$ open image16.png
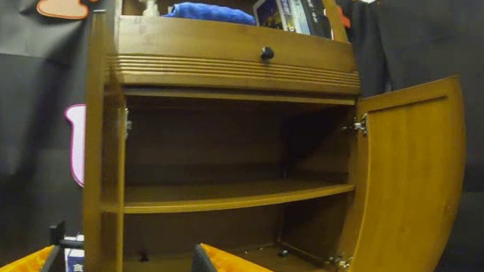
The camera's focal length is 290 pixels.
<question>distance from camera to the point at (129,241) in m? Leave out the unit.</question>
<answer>0.730</answer>
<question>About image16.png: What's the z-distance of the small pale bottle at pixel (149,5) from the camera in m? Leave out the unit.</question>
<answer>0.617</answer>
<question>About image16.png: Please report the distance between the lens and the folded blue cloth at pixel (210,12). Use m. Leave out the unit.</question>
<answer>0.507</answer>
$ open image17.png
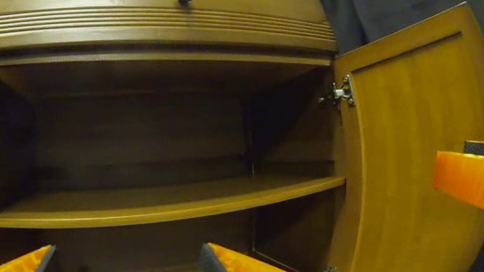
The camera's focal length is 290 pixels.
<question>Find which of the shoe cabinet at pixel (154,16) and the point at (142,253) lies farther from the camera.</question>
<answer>point at (142,253)</answer>
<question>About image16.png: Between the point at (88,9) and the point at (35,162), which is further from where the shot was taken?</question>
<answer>point at (88,9)</answer>
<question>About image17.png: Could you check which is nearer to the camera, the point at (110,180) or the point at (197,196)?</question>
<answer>point at (197,196)</answer>
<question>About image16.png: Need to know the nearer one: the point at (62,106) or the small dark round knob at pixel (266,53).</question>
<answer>small dark round knob at pixel (266,53)</answer>
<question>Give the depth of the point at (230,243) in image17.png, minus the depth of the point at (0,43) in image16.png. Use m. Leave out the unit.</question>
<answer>0.255</answer>
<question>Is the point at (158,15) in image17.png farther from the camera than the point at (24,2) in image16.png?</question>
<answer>Nope</answer>
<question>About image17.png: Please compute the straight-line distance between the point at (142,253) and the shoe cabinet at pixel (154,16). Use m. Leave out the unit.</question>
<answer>0.596</answer>
